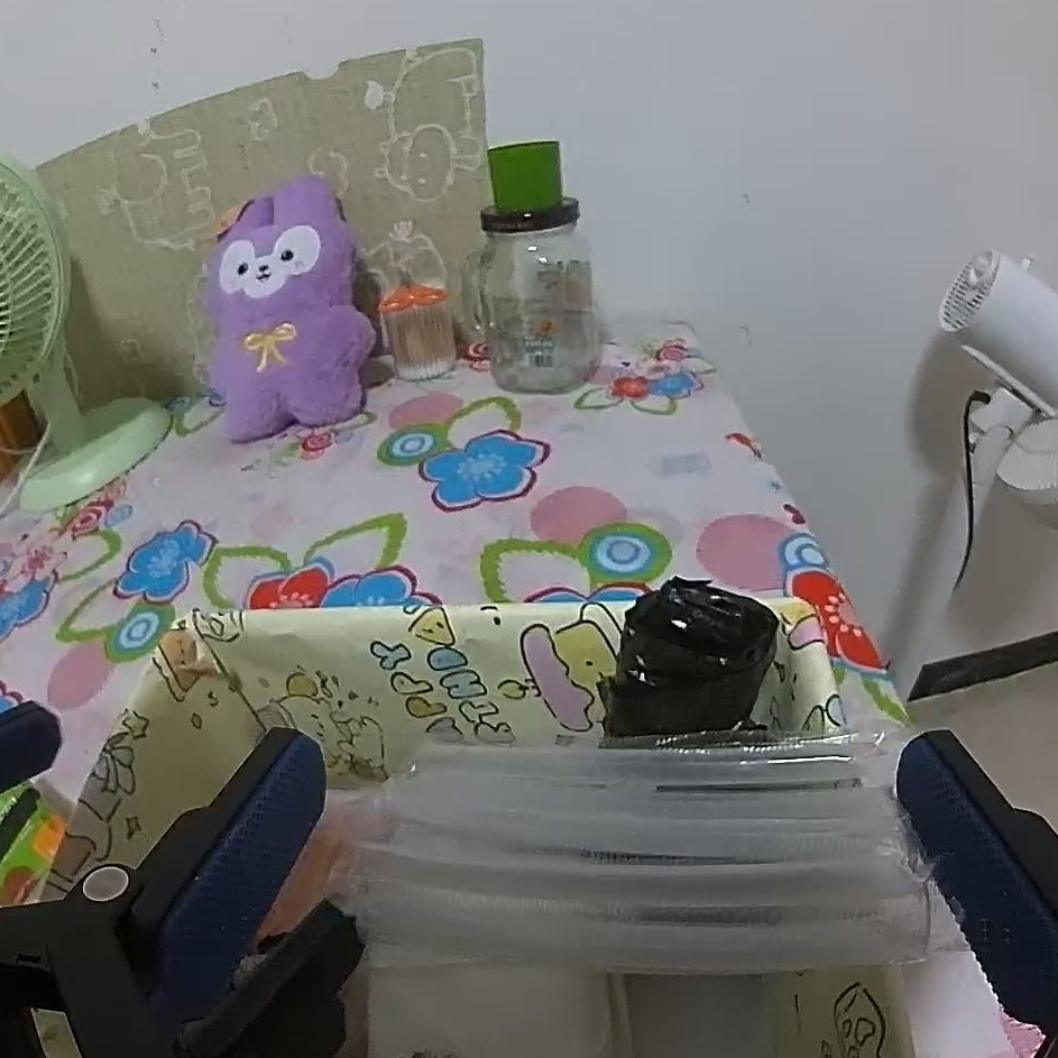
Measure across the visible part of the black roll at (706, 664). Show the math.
True size ≈ 3.7 cm
Opposite edges: (617, 656), (769, 671)
Size in the image = √((769 - 617)² + (671 - 656)²) = 153 px
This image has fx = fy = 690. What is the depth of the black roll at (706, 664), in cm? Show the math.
Distance from the camera = focal length × true size / size in the image = 690 × 3.7 / 153 = 16.7 cm
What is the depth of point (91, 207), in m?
0.468
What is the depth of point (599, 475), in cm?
42.0
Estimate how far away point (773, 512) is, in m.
0.382
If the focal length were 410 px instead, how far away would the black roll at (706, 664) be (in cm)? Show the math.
Distance from the camera = focal length × true size / size in the image = 410 × 3.7 / 153 = 9.9 cm
